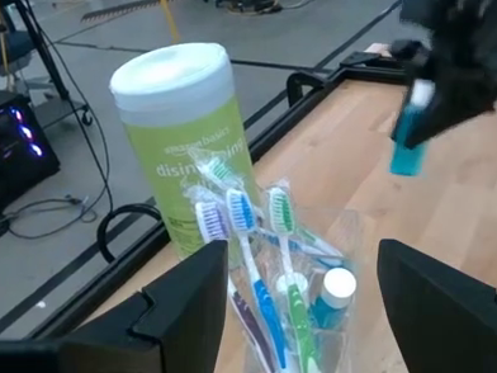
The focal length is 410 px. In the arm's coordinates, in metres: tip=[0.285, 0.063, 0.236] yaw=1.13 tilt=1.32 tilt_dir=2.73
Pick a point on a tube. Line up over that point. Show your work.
Tube: at (410, 150)
Where the gripper would land: below the image
Offset right in the image ≈ 0.114 m
Offset up in the image ≈ 0.263 m
Image right, in the arm's axes = (cos(yaw), sin(yaw)) = (cos(1.13), sin(1.13)) = (0.427, 0.904)
Image up, in the arm's axes = (-sin(yaw), cos(yaw)) = (-0.904, 0.427)
Move = offset right × image right + offset up × image up = 0.114 × (0.427, 0.904) + 0.263 × (-0.904, 0.427) = (-0.189, 0.215) m
Target = tip + move = (0.285, 0.063) + (-0.189, 0.215) = (0.096, 0.278) m
Length of the move = √((-0.189)² + 0.215²) = 0.286 m
Lined up before the move (within 0.02 m)? 0.286 ≥ 0.02, so no
